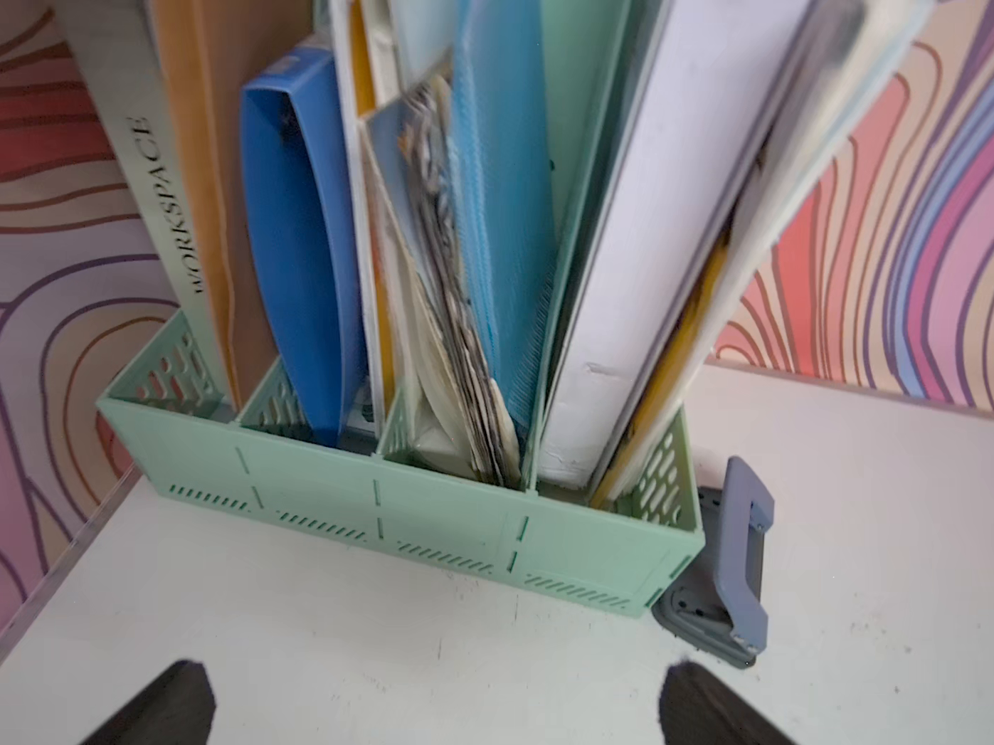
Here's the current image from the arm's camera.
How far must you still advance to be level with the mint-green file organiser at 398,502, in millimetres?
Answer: 150mm.
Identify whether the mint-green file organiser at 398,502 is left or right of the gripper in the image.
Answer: Left.
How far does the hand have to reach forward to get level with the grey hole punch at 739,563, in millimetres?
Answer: 139mm.
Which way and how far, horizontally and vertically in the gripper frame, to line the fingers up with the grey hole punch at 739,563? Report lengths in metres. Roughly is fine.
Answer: 0.17m right, 0.10m down.
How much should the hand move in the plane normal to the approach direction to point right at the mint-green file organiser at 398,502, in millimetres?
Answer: 19mm left, 66mm down.
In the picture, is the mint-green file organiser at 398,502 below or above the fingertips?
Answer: Above.
